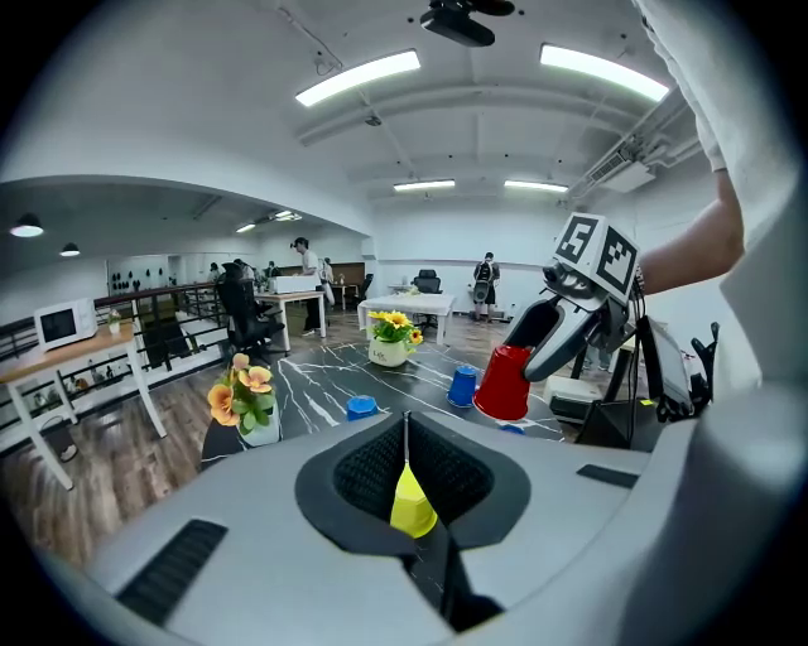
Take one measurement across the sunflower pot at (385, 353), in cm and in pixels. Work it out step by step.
Physical span ≈ 12.7 cm
Edges: (368, 351), (407, 355)
Apparent span = √((407 - 368)² + (355 - 351)²) = 39 px
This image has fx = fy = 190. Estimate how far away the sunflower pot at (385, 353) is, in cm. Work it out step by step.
Depth = focal length × physical span / apparent span = 190 × 12.7 / 39 = 61.9 cm
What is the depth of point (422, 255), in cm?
504.0
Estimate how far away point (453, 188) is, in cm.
413.5
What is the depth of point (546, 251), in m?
4.055
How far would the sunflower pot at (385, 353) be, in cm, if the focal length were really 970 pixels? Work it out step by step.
Depth = focal length × physical span / apparent span = 970 × 12.7 / 39 = 315.9 cm
